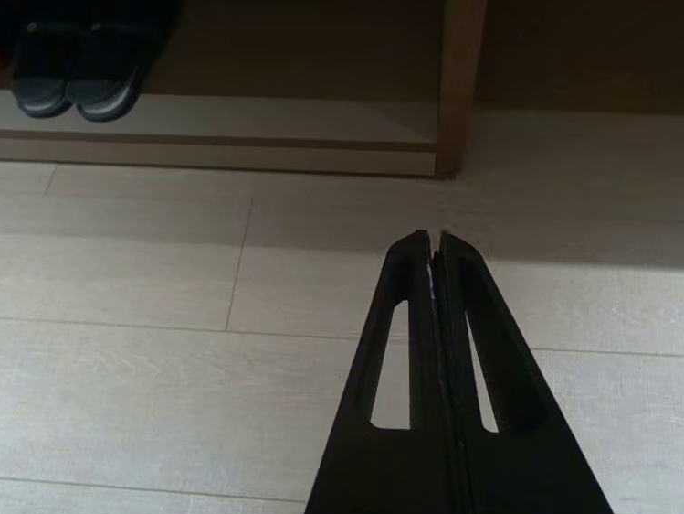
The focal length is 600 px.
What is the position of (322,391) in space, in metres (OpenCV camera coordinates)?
(-0.021, 0.162, 0.718)

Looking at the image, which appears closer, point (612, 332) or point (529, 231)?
point (612, 332)

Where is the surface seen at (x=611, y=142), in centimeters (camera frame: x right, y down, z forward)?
(39.9, -17.0, 85.5)

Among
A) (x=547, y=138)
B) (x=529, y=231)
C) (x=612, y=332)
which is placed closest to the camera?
(x=612, y=332)

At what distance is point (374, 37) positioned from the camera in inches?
35.04

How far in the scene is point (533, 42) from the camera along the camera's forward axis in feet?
3.133

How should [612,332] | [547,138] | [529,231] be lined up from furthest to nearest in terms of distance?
[547,138], [529,231], [612,332]

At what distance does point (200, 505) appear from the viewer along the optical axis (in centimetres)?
66.8

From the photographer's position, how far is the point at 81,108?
2.755 feet

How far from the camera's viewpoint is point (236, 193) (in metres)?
0.870

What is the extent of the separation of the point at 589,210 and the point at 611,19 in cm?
37.9

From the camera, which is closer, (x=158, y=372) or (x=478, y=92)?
(x=158, y=372)

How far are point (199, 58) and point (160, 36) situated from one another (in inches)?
2.64

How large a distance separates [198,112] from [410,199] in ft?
1.050

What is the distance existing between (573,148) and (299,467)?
585 mm

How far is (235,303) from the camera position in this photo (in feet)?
2.583

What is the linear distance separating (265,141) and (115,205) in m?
0.241

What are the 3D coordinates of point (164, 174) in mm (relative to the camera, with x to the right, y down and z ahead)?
(-258, -122, 895)

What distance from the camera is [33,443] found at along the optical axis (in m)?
0.722

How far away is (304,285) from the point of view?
31.11 inches

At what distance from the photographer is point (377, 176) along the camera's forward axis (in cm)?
86.2

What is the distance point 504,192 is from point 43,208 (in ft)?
2.171
